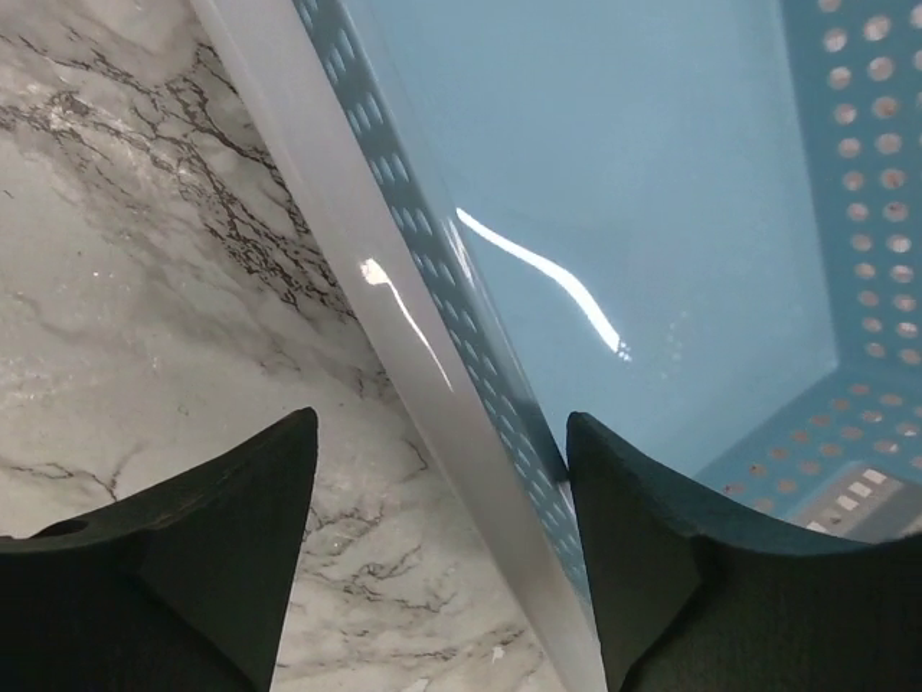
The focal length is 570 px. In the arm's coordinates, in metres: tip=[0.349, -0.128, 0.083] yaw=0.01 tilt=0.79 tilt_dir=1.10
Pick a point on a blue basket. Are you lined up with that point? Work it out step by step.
Blue basket: pixel (651, 201)
Spot straight below the gripper: (440, 424)
Offset right in the picture ≈ 0.115 m
Offset up in the picture ≈ 0.064 m
Picture right, in the arm's axes = (cos(yaw), sin(yaw)) = (cos(0.01), sin(0.01)) = (1.000, 0.010)
Picture up, in the arm's axes = (-sin(yaw), cos(yaw)) = (-0.010, 1.000)
Move = offset right × picture right + offset up × picture up = 0.115 × (1.000, 0.010) + 0.064 × (-0.010, 1.000) = (0.114, 0.065) m
Goal = tip + move = (0.349, -0.128) + (0.114, 0.065) = (0.463, -0.063) m
Distance to move = √(0.114² + 0.065²) = 0.131 m
Lined up (within 0.02 m)? 0.131 ≥ 0.02, so no
